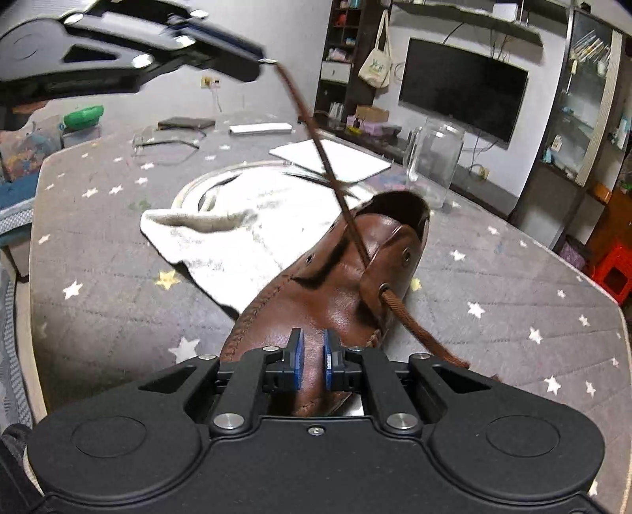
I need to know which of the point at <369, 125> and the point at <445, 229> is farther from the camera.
point at <369, 125>
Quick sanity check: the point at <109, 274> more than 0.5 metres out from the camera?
No
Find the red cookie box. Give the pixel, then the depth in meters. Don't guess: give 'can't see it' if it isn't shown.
can't see it
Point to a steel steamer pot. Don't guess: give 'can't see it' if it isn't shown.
can't see it
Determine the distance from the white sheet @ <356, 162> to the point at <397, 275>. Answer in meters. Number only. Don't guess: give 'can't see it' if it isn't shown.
0.413
